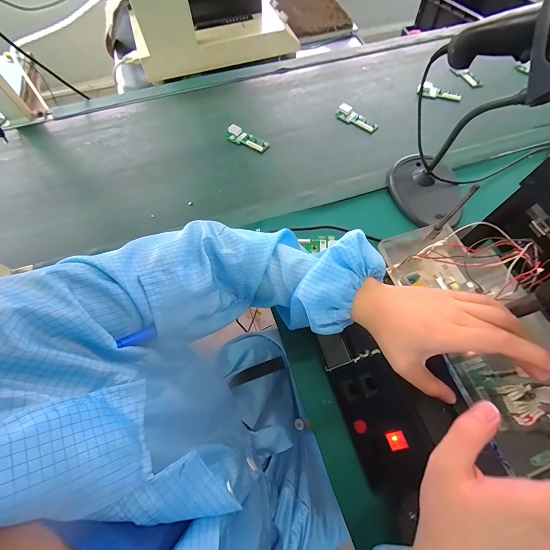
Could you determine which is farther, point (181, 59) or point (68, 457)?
point (181, 59)

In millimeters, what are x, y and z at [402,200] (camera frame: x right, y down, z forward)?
(251, -146, 530)

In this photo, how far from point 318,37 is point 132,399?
43.37 inches

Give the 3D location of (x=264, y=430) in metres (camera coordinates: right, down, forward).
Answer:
(-0.018, 0.280, 0.488)

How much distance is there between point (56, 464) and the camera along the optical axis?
15.2cm

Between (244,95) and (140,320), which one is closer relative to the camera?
(140,320)

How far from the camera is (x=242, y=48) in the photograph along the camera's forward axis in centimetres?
78.7

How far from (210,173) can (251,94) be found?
10.34 inches

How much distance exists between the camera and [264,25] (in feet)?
2.538

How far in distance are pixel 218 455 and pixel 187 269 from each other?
0.609 ft

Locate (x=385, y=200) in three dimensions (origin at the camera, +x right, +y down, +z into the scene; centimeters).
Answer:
(20.7, -13.9, 50.7)

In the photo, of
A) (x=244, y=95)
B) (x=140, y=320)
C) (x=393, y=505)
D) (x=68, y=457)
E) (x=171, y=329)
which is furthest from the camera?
(x=244, y=95)

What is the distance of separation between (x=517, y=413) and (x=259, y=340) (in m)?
0.429

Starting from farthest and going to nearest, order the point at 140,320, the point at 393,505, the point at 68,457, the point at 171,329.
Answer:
the point at 393,505 → the point at 171,329 → the point at 140,320 → the point at 68,457

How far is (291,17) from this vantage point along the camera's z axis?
92.7cm

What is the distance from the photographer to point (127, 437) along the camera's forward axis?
17.9 cm

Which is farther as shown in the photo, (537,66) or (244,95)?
(244,95)

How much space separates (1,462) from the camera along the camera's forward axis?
138mm

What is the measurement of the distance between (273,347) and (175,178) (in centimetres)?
40.3

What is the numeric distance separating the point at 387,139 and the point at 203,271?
53.7 centimetres

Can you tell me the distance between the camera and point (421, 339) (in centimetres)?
24.5

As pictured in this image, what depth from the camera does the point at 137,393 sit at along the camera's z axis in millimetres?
199

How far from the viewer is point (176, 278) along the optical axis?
26.9 cm
